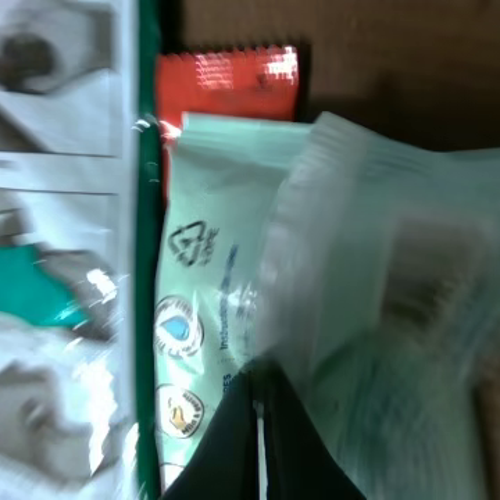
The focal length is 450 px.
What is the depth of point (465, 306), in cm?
10.2
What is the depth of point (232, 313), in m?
0.105
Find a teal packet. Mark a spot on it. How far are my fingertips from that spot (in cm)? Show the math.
Where the fingertips would meet: at (250, 413), depth ≈ 9.5 cm
Teal packet: at (235, 153), depth ≈ 10.8 cm
Forward = object depth - fingertip depth = 10.8 - 9.5 = 1.3 cm
Right of the fingertips ≈ -0.4 cm
Down from the fingertips ≈ -5.7 cm
Straight-line distance = √(forward² + right² + down²) = √(1.3² + (-0.4)² + (-5.7)²) = 5.9 cm
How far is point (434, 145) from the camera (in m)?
0.101
